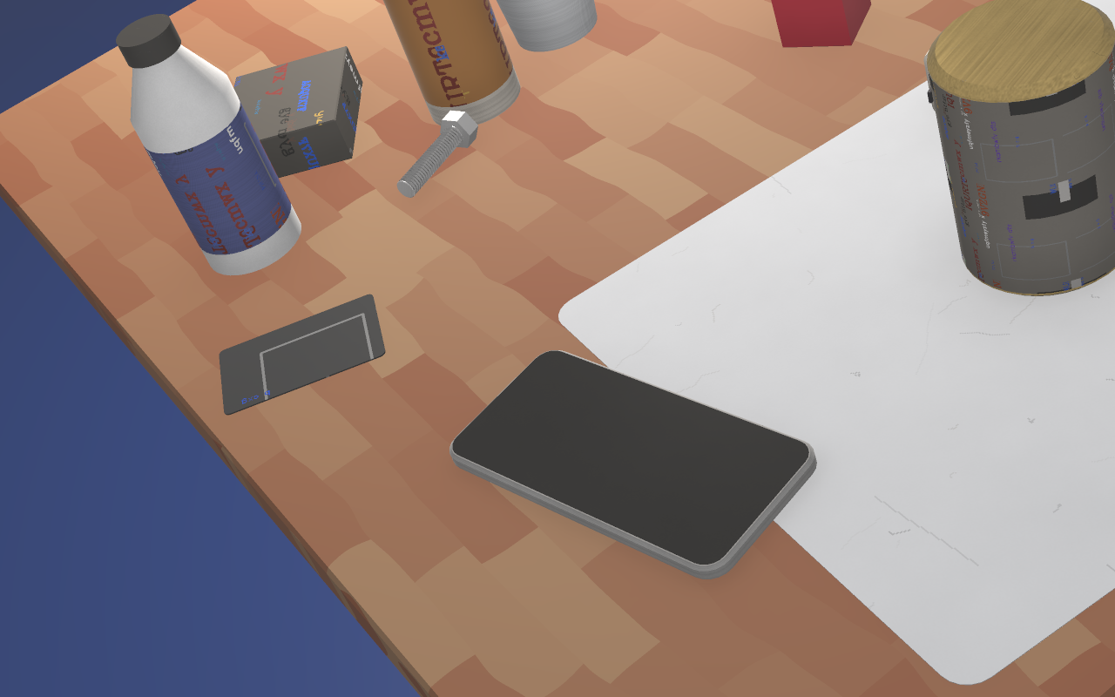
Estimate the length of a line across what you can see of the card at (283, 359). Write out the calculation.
True size ~ 8.6 cm
Opposite edges: (221, 384), (379, 323)
Size in the image = sqrt((379 - 221)**2 + (384 - 323)**2) = 169 px
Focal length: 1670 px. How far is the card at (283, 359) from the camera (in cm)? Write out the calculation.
Distance from the camera = focal length * true size / size in the image = 1670 * 8.6 / 169 = 85.0 cm
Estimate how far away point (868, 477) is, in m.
0.670
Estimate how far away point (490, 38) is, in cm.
94.1
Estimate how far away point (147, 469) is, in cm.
192.1
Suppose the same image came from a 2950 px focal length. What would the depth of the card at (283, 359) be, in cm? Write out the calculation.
Distance from the camera = focal length * true size / size in the image = 2950 * 8.6 / 169 = 150.1 cm
